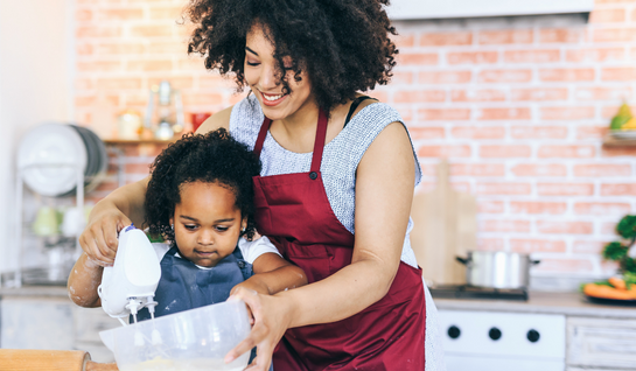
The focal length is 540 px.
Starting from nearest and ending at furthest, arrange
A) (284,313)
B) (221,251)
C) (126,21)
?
(284,313) → (221,251) → (126,21)

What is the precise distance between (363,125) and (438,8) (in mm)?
1366

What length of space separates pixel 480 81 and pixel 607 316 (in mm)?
1170

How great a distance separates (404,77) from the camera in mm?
2630

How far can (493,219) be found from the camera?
2555 millimetres

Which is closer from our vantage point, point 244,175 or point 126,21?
point 244,175

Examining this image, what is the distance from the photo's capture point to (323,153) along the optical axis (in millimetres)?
1202

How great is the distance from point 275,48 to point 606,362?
178 cm

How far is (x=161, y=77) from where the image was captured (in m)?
2.81

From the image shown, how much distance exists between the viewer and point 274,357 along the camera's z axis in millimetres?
1263

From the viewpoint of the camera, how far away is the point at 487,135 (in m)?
2.56

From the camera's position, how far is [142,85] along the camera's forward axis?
282 centimetres

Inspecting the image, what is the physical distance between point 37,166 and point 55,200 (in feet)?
1.28

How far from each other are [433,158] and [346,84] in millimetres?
1503

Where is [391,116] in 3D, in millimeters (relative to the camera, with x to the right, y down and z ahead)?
(158, -149, 1151)

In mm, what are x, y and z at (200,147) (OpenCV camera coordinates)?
(-282, -91, 1291)

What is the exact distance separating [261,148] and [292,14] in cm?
38

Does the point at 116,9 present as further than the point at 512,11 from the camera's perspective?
Yes

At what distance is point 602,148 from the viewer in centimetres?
246

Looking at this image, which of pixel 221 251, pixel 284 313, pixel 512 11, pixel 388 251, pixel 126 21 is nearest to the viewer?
pixel 284 313

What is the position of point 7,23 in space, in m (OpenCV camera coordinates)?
(-1.38, -0.72, 2.39)

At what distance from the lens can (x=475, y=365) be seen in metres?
2.15

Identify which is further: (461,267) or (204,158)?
(461,267)
